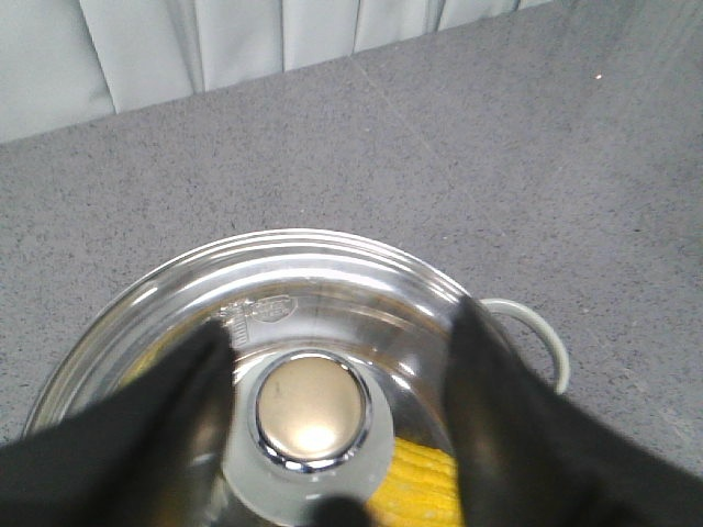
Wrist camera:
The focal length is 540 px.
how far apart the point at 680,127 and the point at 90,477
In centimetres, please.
72.3
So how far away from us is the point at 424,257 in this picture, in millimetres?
489
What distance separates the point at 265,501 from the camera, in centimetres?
20.0
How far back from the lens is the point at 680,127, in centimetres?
63.5
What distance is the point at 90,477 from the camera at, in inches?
2.4
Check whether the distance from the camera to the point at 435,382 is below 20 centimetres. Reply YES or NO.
NO
